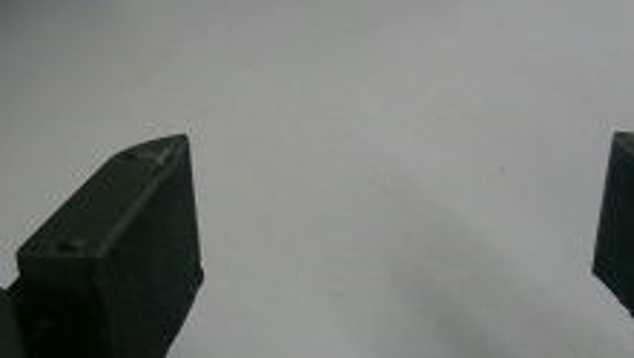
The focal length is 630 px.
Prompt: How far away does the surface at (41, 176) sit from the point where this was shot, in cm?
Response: about 22.5 cm

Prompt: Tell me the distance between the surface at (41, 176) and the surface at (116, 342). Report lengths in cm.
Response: about 16.9 cm

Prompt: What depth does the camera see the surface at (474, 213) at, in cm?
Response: about 17.2 cm

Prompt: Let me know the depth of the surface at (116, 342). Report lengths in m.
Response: about 0.074 m

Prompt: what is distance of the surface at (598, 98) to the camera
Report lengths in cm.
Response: about 18.3 cm

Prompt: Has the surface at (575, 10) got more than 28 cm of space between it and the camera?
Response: nope

